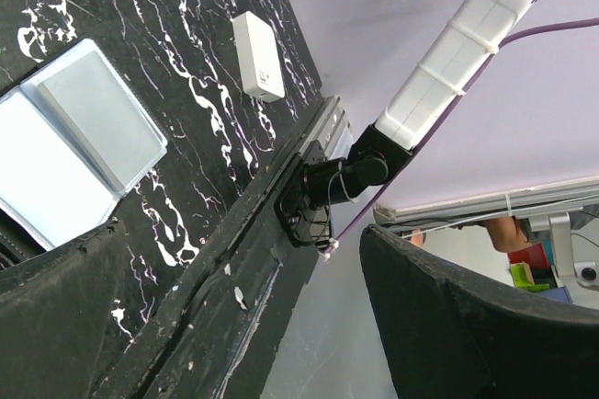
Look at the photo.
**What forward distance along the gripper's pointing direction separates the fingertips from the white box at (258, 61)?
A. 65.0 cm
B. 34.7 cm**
B

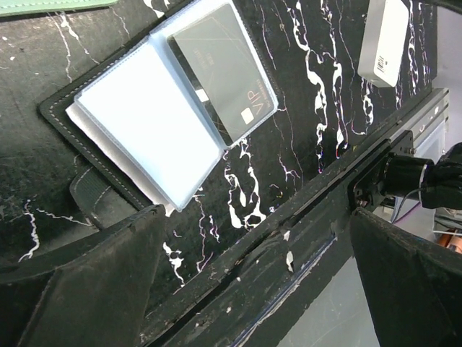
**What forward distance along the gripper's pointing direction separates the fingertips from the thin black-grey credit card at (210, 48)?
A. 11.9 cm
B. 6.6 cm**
A

